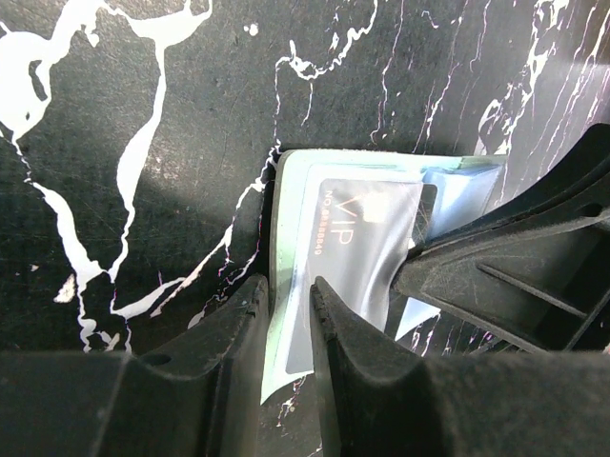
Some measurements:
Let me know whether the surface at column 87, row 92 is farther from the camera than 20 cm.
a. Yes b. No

b

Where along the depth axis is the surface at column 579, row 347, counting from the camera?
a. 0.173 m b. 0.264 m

a

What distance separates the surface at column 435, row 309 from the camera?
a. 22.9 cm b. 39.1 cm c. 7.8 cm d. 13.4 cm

a

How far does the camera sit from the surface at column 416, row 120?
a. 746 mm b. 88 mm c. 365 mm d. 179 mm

d

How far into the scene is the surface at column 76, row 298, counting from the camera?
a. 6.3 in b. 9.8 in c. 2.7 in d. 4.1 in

d

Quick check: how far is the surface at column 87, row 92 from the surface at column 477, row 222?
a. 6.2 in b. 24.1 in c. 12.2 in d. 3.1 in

a

